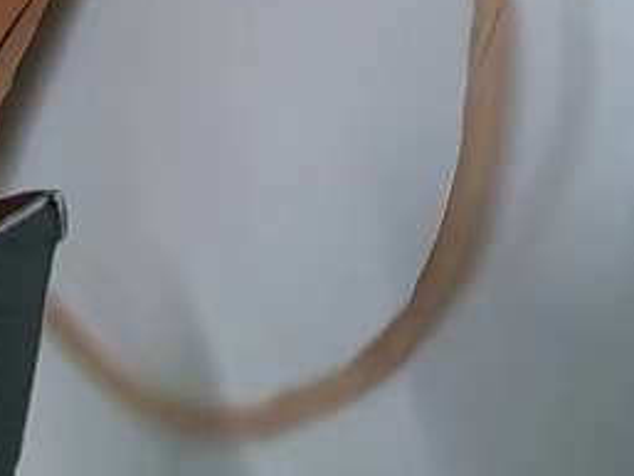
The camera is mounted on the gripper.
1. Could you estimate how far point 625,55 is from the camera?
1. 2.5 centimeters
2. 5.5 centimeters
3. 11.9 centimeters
3. 11.9 centimeters
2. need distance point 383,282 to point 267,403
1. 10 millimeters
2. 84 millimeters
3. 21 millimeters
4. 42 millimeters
3. 21 millimeters
